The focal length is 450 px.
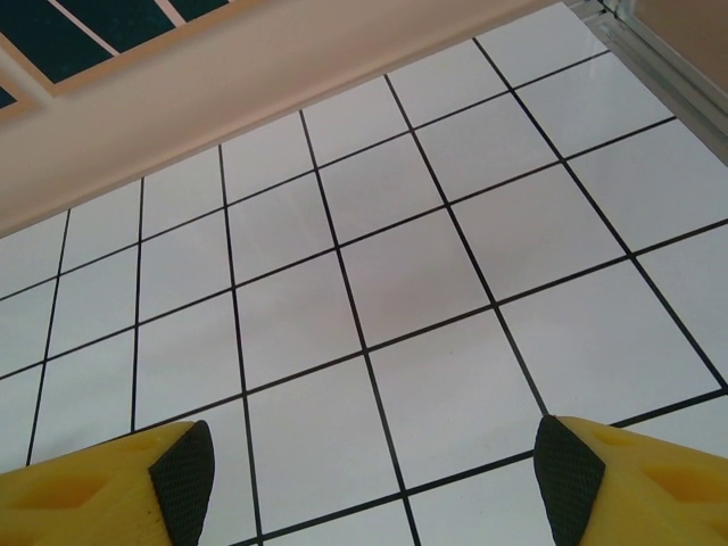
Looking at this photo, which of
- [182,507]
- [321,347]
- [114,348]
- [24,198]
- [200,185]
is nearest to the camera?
[182,507]

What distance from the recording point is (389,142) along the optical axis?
432 mm

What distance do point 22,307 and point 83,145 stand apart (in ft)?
0.62

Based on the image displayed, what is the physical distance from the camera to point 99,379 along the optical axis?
39.2 centimetres

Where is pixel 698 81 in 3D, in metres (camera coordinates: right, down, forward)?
(0.284, -0.166, 0.377)

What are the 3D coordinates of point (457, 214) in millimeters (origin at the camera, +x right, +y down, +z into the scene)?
(78, -52, 371)

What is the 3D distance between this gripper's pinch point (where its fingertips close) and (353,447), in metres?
0.22

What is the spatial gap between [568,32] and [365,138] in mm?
225

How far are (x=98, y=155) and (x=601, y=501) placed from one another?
0.59 m

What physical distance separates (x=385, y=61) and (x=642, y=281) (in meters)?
0.35

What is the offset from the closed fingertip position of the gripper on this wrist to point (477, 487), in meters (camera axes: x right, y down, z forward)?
(0.067, 0.092, 0.177)

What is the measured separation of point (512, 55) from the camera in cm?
44.4

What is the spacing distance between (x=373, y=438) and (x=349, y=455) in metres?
0.02

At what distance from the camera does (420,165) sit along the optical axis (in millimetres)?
408

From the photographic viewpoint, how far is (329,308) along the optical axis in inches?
14.22

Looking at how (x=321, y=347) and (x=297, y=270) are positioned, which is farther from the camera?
(x=297, y=270)

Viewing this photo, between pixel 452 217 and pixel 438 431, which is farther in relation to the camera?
pixel 452 217

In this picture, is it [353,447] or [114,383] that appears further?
[114,383]

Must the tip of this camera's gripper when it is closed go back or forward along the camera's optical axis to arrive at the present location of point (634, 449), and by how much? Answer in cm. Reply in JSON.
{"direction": "back", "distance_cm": 2.0}

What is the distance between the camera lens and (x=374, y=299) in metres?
0.35

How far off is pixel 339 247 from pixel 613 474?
1.091 ft

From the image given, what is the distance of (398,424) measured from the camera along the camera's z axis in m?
0.30

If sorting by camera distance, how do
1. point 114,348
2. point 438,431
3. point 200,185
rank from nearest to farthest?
1. point 438,431
2. point 114,348
3. point 200,185

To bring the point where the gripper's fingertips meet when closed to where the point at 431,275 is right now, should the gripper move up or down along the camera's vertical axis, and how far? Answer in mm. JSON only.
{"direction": "up", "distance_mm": 36}

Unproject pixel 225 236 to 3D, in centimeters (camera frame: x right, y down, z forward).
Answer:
(-13.3, -4.0, 43.3)

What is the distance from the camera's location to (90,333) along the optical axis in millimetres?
420

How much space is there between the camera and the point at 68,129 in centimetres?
48.6
